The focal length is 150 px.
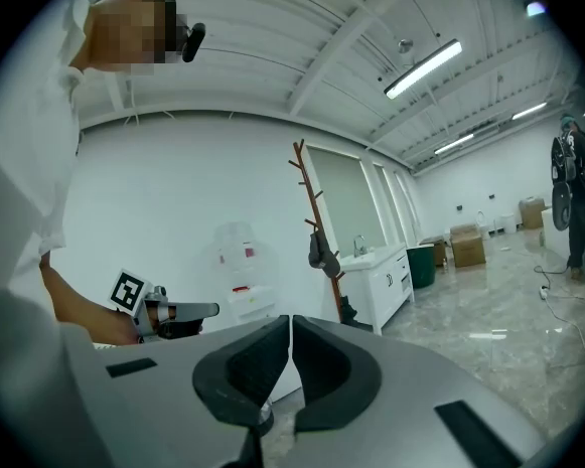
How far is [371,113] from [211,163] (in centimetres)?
267.1

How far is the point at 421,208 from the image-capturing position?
405.0 centimetres

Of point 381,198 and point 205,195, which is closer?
point 205,195

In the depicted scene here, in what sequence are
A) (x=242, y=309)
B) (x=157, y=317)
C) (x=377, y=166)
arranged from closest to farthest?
(x=157, y=317), (x=242, y=309), (x=377, y=166)

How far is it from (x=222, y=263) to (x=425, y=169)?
19.575 feet

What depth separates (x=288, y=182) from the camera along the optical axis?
1.640 meters

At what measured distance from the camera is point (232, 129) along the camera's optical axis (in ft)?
4.821

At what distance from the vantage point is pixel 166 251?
939mm

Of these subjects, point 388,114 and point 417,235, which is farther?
point 417,235

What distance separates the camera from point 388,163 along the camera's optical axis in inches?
138.83

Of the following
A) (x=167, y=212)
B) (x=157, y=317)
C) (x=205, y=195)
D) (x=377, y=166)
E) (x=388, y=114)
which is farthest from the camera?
(x=377, y=166)

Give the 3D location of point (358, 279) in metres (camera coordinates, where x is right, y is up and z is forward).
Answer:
(0.604, -0.407, 1.279)

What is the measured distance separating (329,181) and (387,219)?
151.4cm

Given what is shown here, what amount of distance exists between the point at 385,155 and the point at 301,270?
3.969 meters

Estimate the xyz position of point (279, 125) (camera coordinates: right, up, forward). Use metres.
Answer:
(-0.174, 1.492, 1.836)

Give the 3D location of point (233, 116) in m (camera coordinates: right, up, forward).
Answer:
(-0.712, 1.439, 1.521)

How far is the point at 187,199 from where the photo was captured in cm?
109.9

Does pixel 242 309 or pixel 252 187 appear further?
pixel 252 187

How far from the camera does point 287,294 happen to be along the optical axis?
4.356ft

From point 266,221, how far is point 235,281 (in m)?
0.646

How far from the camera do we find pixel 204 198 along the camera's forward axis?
1.172m

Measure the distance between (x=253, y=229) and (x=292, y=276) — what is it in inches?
22.19

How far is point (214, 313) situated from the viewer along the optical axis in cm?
22.9
